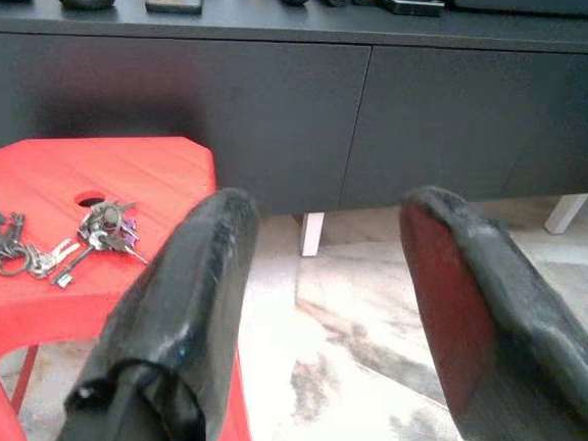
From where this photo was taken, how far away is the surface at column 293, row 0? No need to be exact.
around 25 inches
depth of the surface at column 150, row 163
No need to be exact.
around 20 inches
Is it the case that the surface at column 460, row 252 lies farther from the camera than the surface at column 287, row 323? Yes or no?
no
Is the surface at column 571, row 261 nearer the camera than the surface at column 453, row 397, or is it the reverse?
the surface at column 453, row 397
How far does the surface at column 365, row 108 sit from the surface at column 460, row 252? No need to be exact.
around 24 inches
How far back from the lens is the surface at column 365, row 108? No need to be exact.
around 26 inches
